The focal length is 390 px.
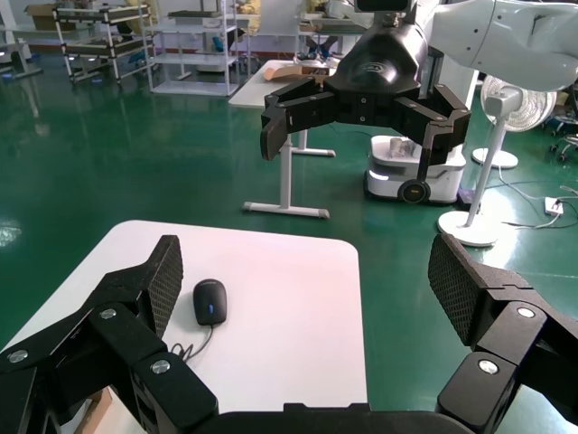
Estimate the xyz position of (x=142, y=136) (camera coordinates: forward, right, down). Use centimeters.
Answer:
(332.2, -124.7, -67.9)

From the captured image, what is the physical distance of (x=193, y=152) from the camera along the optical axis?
311.0 centimetres

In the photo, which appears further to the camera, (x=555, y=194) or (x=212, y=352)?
(x=555, y=194)

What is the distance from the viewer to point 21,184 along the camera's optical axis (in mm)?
2603

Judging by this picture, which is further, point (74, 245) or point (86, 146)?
point (86, 146)

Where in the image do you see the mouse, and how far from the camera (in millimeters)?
[209,302], 620 millimeters

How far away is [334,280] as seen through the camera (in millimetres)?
766

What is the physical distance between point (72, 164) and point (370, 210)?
7.172 ft

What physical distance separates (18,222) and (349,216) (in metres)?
1.957

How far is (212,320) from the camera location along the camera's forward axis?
635 millimetres

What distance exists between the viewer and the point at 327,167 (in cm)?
297.4

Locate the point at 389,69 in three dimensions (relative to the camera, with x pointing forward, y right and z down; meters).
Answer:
(0.308, 0.078, -0.115)

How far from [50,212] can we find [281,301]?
2197 mm

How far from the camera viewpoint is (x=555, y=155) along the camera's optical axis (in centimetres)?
303.5

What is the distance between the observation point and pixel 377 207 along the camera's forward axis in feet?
8.291

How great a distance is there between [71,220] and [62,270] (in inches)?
18.30

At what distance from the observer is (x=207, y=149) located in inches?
124.46
